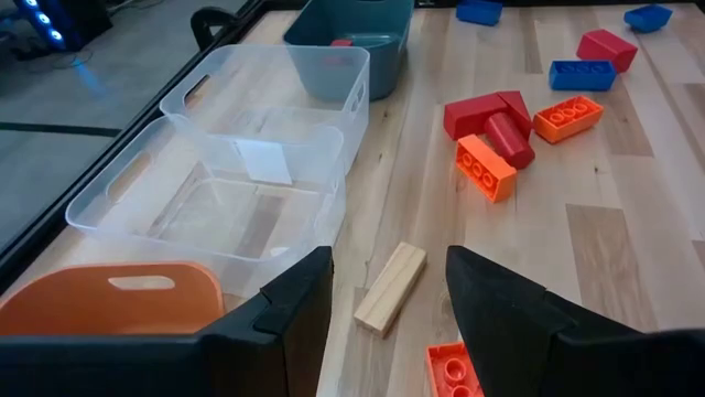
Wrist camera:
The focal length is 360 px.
In the end effector's frame, what displacement reaches the tan block, in m? A rough figure will do.
right: 0.02 metres / down: 0.10 metres / forward: 0.14 metres

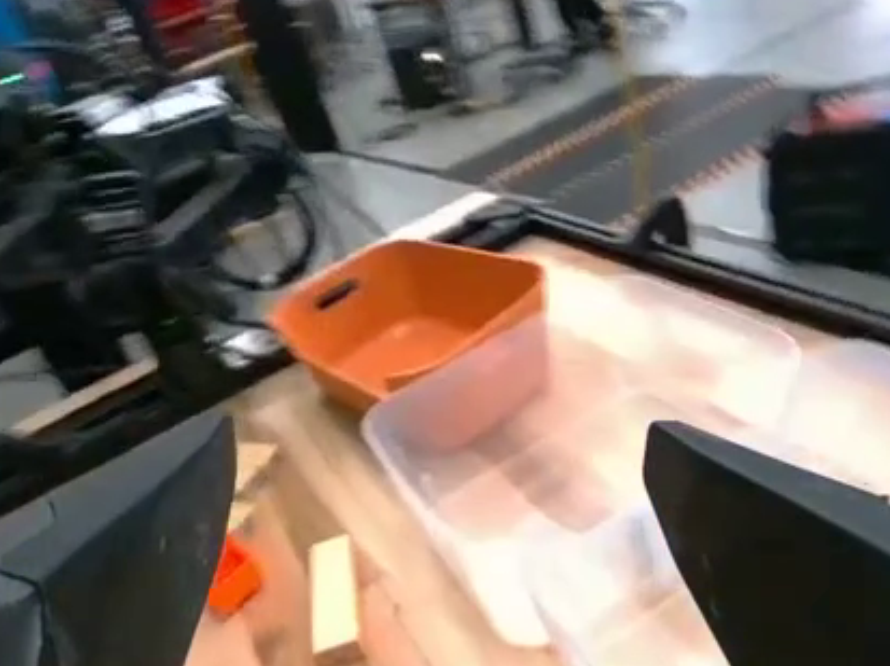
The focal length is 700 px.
In the end effector's frame, what displacement reaches the tan block, in m? A rough figure will do.
left: 0.04 metres / down: 0.22 metres / forward: 0.21 metres

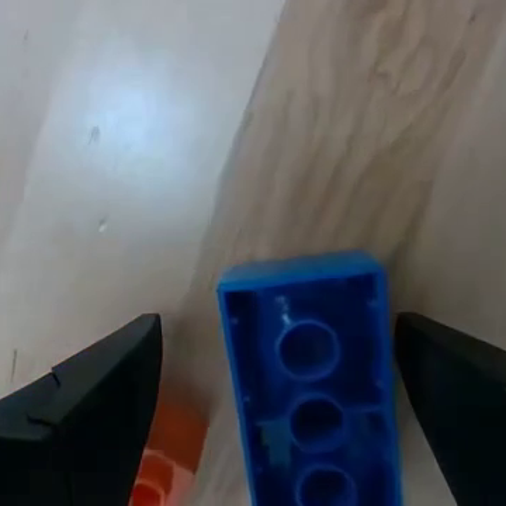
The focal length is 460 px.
In the end effector's frame, what displacement reaches the orange brick located at (165,471), in m? A rough figure will do.
left: 0.03 metres / down: 0.03 metres / back: 0.01 metres

